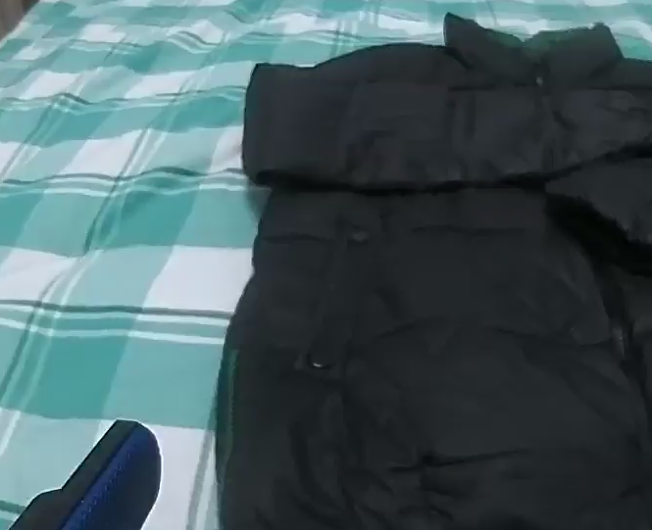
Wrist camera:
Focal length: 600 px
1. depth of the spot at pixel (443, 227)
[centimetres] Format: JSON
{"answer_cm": 43.6}
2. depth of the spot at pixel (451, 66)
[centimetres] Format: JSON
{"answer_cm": 63.1}
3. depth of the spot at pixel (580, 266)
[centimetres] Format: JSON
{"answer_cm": 38.5}
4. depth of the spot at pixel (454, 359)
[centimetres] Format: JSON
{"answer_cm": 33.0}
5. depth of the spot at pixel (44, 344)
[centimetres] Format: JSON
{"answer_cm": 43.2}
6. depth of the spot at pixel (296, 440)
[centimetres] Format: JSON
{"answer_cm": 32.2}
